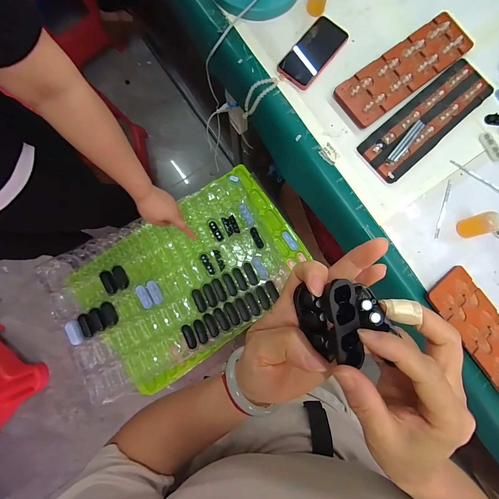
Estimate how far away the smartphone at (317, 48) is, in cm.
55.6
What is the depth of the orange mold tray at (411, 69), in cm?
55.9
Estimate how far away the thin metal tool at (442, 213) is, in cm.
54.5
